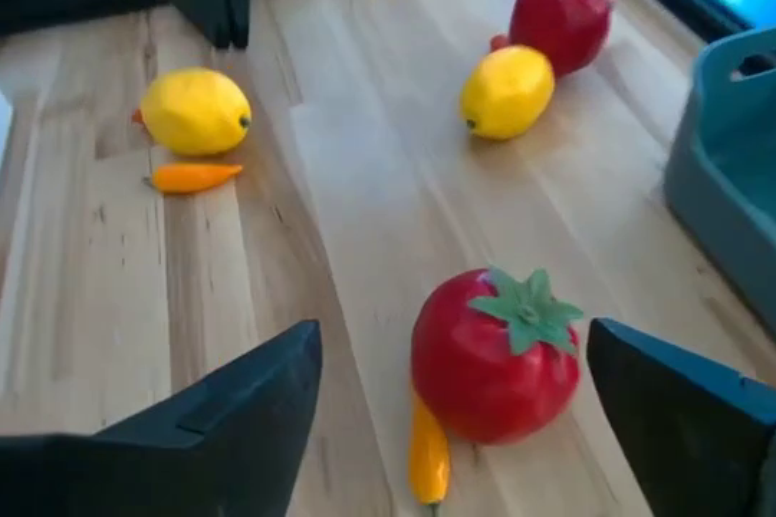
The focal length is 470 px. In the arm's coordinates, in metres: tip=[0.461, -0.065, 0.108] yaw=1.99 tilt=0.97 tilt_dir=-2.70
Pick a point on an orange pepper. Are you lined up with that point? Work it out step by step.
Orange pepper: at (426, 453)
Where the gripper would land if it went straight down: (455, 431)
Error right in the picture ≈ -0.012 m
Error up in the picture ≈ -0.002 m
Picture right, in the arm's axes = (cos(yaw), sin(yaw)) = (cos(1.99), sin(1.99)) = (-0.407, 0.913)
Picture up, in the arm's axes = (-sin(yaw), cos(yaw)) = (-0.913, -0.407)
Move = error right × picture right + error up × picture up = -0.012 × (-0.407, 0.913) + (-0.002) × (-0.913, -0.407) = (0.007, -0.010) m
Target = tip + move = (0.461, -0.065) + (0.007, -0.010) = (0.468, -0.075) m
Distance to move = √(0.007² + (-0.010)²) = 0.012 m
Lined up (within 0.02 m)? 0.012 < 0.02, so yes
